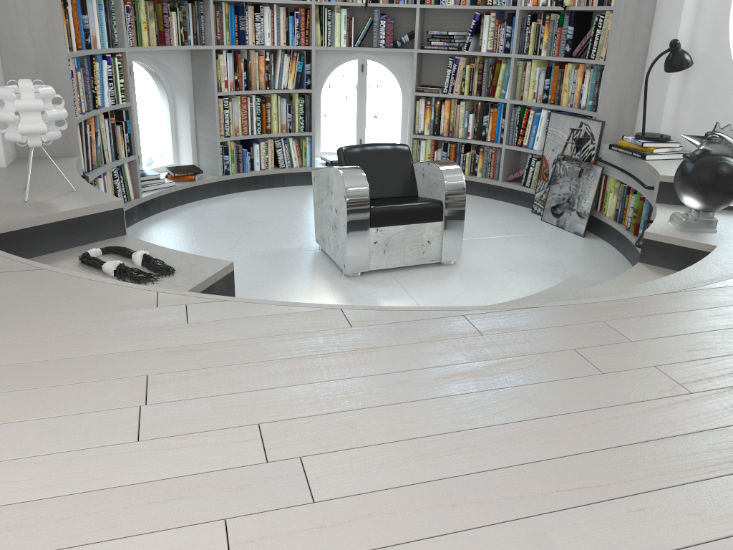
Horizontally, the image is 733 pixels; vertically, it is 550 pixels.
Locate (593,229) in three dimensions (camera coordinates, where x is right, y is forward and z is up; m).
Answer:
(1.77, 4.96, 0.21)

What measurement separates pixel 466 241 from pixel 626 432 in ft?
11.1

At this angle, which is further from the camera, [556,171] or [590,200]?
[556,171]

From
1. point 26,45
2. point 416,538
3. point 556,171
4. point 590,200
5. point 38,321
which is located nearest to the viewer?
point 416,538

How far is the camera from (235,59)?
5.46m

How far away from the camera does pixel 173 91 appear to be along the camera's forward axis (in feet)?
18.5

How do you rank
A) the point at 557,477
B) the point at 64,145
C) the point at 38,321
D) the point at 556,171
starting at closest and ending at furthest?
the point at 557,477 → the point at 38,321 → the point at 64,145 → the point at 556,171

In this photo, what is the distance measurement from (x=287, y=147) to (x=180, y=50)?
1.26m

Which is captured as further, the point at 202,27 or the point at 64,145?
the point at 202,27

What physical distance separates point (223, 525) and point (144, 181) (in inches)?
176

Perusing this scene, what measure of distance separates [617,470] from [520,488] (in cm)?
21

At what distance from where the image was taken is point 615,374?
1.59 m

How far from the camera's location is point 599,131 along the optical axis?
15.7ft

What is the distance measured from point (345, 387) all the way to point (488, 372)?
1.20 feet

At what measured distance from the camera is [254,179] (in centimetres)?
589

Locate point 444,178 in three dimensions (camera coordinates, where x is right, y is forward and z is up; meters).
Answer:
(0.49, 4.02, 0.49)

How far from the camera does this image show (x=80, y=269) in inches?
102

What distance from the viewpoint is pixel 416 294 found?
3.75m

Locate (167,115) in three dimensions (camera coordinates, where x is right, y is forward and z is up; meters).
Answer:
(-4.90, 15.64, 3.46)

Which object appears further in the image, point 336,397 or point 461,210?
point 461,210

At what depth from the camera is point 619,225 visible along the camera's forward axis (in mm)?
4585

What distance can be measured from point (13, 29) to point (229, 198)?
7.74ft

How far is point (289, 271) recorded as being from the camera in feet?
13.2
